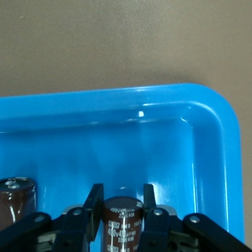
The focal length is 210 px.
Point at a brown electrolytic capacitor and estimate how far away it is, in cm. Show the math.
Position in the image: (122, 220)
Opposite edges: (103, 223), (141, 224)
Size in pixels = sqrt((141 - 103)**2 + (224 - 223)**2) = 38 px
Real size ~ 2.4 cm
Depth = focal length * real size / size in pixels = 210 * 2.4 / 38 = 13.3 cm
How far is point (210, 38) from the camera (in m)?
0.170
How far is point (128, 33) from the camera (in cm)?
16.5
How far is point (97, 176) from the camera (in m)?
0.168
